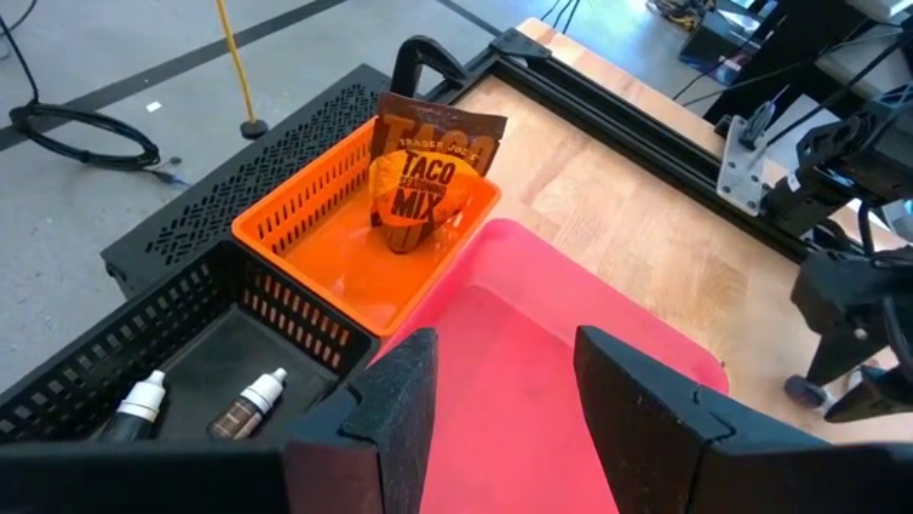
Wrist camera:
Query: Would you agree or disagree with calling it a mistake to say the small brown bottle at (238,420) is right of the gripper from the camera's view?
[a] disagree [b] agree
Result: b
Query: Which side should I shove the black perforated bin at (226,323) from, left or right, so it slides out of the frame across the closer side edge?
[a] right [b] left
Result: a
